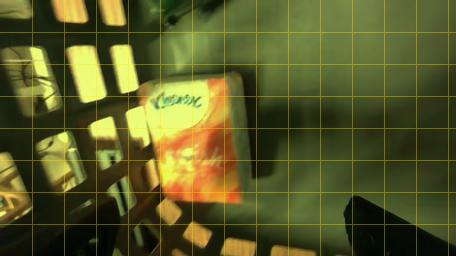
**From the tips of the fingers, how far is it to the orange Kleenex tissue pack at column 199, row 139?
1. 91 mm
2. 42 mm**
2

